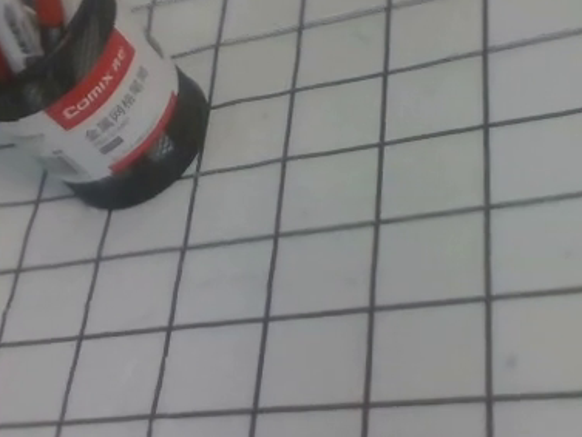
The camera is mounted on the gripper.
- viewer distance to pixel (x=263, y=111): 47.8 cm
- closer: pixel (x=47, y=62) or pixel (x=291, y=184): pixel (x=47, y=62)
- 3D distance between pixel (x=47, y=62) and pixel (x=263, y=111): 12.9 cm
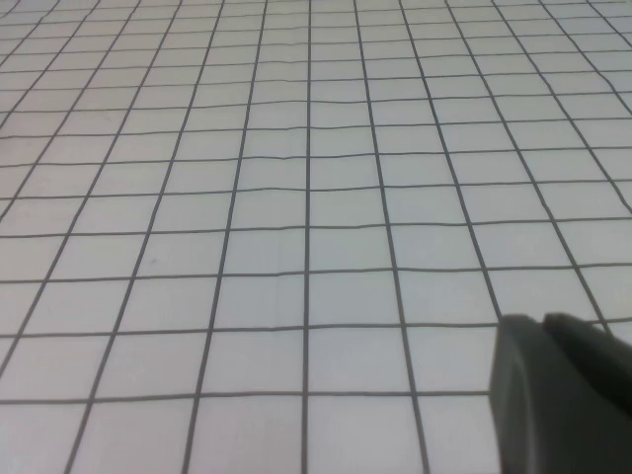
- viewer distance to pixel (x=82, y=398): 29.3 cm
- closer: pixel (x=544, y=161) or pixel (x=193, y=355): pixel (x=193, y=355)
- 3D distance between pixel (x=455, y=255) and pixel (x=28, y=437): 24.7 cm
